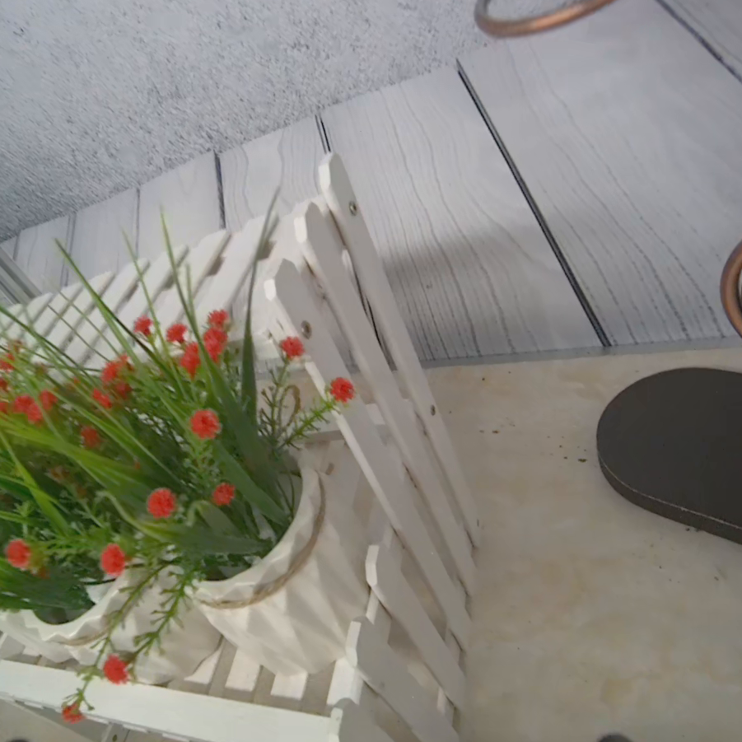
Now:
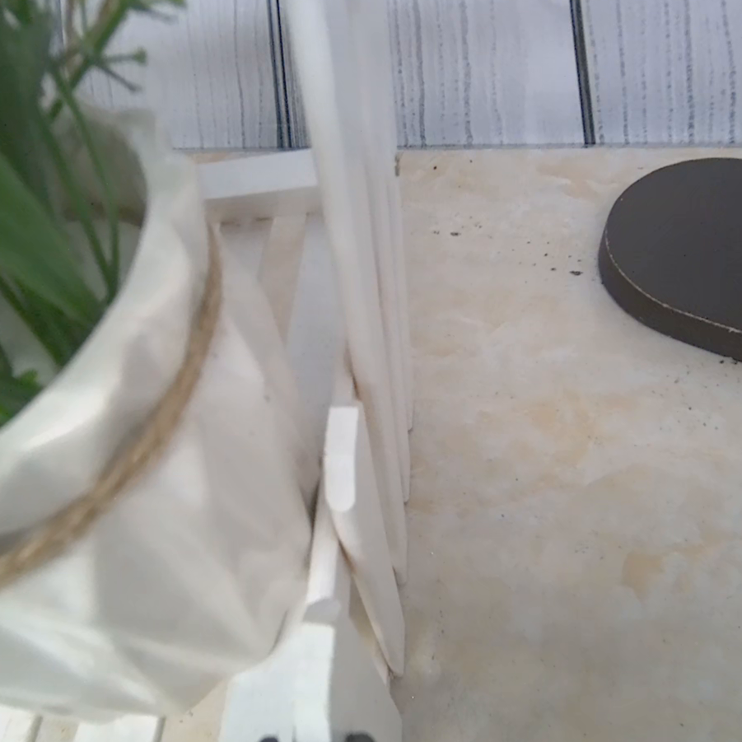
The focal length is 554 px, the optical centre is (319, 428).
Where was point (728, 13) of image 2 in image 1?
[678, 265]
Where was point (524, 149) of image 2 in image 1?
[552, 357]
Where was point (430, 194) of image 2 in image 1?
[480, 399]
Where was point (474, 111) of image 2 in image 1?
[511, 333]
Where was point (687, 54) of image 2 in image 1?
[658, 290]
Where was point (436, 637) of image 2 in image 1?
[470, 735]
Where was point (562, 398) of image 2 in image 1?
[566, 559]
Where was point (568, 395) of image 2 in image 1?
[571, 557]
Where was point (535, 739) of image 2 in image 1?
out of view
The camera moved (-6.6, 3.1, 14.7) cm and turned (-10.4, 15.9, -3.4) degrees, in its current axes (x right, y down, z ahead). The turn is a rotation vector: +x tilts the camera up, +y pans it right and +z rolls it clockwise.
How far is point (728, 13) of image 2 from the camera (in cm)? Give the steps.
Same point in image 1: (678, 265)
Lens distortion: small, but non-square pixels can throw off triangulation
Depth by eye ≈ 30.2 cm
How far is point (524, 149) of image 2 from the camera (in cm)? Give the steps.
Same point in image 1: (552, 357)
Lens distortion: small, but non-square pixels can throw off triangulation
Depth by eye ≈ 36.9 cm
